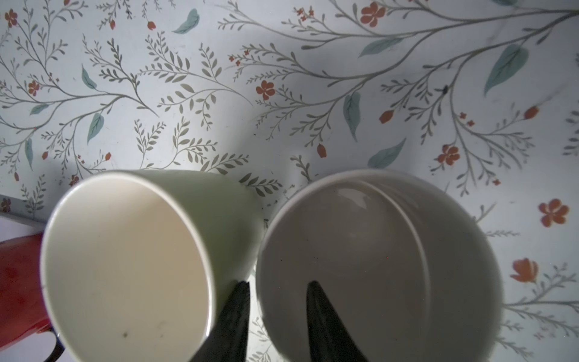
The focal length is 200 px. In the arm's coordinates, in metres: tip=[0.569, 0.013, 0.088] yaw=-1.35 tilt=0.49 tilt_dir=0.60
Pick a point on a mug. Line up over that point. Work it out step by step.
Mug: pixel (127, 282)
Going straight down, the gripper lands at: (276, 292)
Gap right in the image: about -0.084 m
Gap up in the image: about -0.004 m
Image right, in the arm's axes = (cos(yaw), sin(yaw)) = (cos(-1.35), sin(-1.35)) = (0.219, -0.976)
Image up, in the arm's axes = (-sin(yaw), cos(yaw)) = (0.976, 0.219)
Move = gap right * image right + gap up * image up = -0.084 * (0.219, -0.976) + (-0.004) * (0.976, 0.219) = (-0.022, 0.081) m
Goal = tip + move = (0.569, 0.013) + (-0.022, 0.081) = (0.547, 0.094) m
Length of the move = sqrt((-0.022)^2 + 0.081^2) = 0.084 m
Lined up before moving (within 0.02 m)? 0.084 >= 0.02, so no
